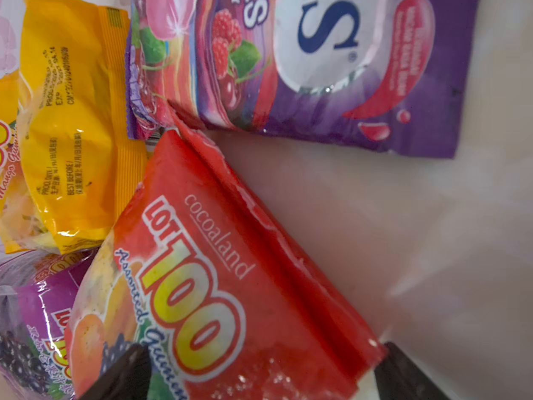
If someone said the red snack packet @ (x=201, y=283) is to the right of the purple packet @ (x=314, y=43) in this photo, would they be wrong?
Yes.
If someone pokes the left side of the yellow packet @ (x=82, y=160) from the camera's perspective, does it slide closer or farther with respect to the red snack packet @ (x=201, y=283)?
Closer.
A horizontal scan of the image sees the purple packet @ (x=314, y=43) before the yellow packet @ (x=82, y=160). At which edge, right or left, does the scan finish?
Left.
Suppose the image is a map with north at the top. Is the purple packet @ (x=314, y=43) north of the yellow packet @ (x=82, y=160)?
Yes.
